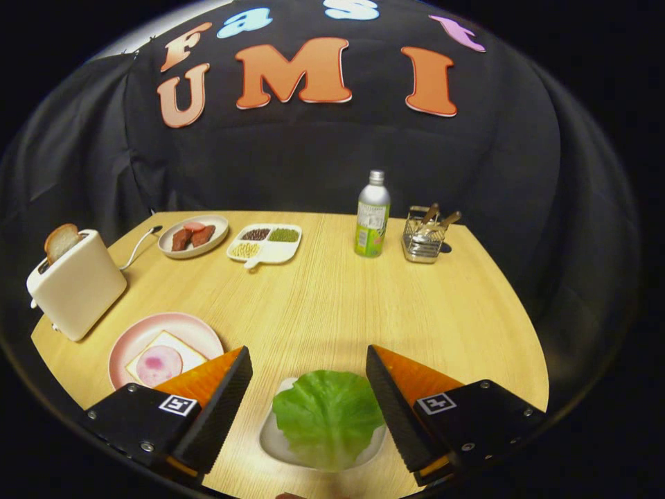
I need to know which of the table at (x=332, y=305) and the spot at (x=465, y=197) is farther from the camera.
spot at (x=465, y=197)
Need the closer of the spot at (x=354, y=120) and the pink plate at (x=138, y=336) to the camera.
pink plate at (x=138, y=336)
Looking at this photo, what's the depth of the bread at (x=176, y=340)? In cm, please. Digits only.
23.1
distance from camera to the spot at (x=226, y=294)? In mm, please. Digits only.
365
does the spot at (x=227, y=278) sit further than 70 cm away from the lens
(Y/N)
N
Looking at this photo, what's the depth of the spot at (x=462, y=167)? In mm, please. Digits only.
580
